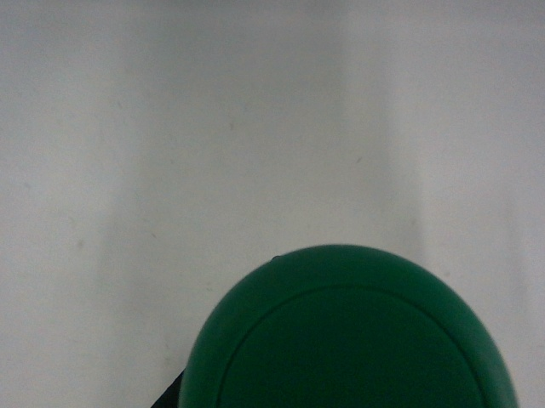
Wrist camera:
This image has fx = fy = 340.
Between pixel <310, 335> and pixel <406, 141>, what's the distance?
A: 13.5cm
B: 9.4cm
A
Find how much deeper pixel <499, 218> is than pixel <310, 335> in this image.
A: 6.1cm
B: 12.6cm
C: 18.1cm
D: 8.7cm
D
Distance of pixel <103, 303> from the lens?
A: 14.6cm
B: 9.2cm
A
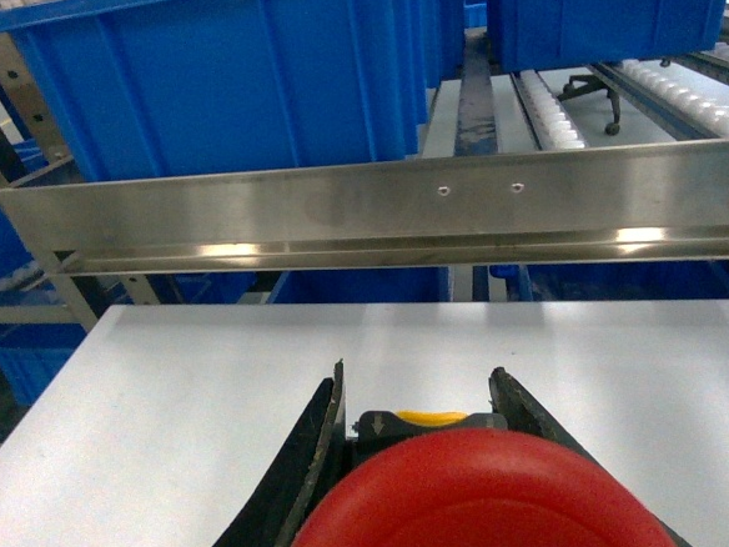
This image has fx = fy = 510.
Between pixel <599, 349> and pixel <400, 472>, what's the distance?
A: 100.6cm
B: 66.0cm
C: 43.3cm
C
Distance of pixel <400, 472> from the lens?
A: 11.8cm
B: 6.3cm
B
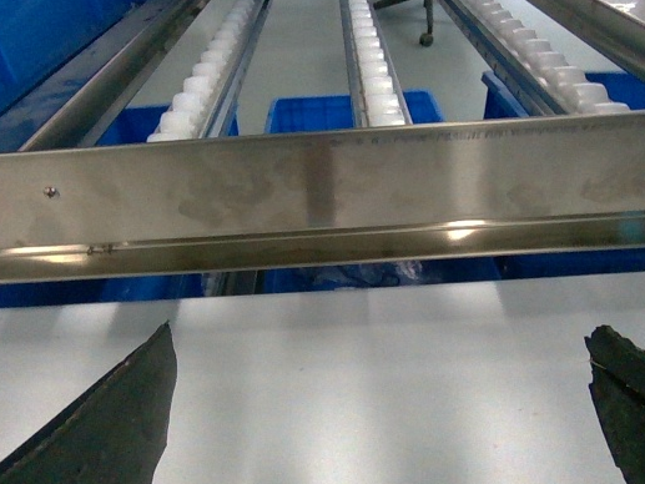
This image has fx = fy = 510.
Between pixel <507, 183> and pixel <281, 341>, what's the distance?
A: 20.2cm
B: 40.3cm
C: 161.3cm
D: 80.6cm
A
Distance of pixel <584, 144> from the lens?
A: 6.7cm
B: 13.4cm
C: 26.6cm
C
